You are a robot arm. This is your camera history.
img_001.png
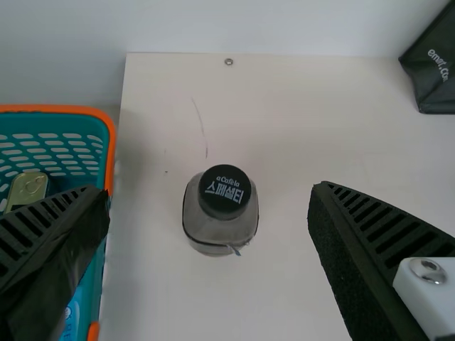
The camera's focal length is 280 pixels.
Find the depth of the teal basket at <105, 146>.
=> 320 mm
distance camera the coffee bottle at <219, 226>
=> 211 mm
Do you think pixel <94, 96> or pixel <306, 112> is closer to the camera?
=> Pixel <306, 112>
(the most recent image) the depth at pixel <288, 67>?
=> 469 mm
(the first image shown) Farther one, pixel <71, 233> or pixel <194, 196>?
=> Pixel <194, 196>
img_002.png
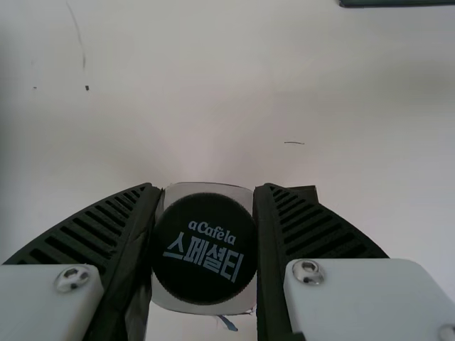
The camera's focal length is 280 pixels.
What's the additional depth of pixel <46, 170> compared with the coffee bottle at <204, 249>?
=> 209 mm
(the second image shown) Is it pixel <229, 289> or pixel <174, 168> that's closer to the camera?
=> Pixel <229, 289>
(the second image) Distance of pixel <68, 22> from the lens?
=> 345 mm
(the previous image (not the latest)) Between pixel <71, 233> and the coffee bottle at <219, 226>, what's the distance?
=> 135 mm
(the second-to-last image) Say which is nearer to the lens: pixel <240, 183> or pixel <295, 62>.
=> Pixel <240, 183>
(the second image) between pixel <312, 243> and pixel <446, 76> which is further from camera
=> Pixel <446, 76>
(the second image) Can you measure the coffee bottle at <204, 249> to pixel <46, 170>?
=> 285 mm
